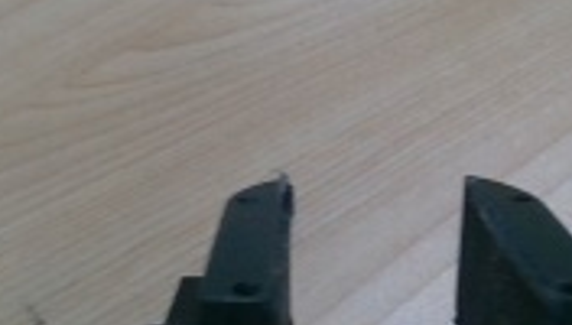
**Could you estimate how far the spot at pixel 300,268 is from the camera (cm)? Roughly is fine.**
About 18 cm.

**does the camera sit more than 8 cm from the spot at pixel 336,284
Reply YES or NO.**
YES.

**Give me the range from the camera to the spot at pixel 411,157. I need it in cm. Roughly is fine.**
About 19 cm.

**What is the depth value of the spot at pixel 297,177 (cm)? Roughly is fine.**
About 19 cm.

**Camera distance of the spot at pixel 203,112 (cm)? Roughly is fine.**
About 21 cm.

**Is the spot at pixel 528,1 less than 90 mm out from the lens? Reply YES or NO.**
NO.

